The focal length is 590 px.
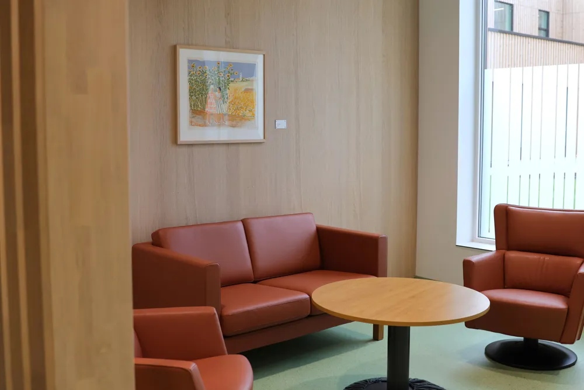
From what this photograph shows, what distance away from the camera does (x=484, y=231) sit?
17.7 feet

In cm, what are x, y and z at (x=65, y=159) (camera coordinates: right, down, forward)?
(-33, -5, 85)

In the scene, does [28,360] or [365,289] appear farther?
[365,289]

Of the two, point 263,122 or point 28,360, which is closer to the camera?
point 28,360

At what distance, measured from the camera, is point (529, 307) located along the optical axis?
3.48 meters

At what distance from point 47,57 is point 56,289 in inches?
12.9

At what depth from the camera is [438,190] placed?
5441 millimetres

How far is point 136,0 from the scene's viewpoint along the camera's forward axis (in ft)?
12.4

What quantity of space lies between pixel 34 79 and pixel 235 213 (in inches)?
140

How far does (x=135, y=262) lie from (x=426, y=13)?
3.49m

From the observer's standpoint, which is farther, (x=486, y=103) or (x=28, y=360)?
(x=486, y=103)

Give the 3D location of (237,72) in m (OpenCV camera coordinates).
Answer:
(-0.39, -0.88, 4.26)

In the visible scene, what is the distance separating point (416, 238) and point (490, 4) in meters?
2.22

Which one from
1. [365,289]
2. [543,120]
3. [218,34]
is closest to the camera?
[365,289]

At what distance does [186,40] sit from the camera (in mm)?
4004

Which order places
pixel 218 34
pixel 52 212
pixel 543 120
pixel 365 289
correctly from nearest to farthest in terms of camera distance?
pixel 52 212
pixel 365 289
pixel 218 34
pixel 543 120

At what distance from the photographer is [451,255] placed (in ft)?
17.6

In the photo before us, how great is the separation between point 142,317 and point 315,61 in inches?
113

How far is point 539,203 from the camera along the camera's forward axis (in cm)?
500

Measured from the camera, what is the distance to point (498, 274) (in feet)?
13.1

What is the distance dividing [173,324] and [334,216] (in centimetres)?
264

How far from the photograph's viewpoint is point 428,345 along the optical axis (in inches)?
158

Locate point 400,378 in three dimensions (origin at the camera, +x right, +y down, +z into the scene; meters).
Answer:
(0.56, 0.94, 3.04)
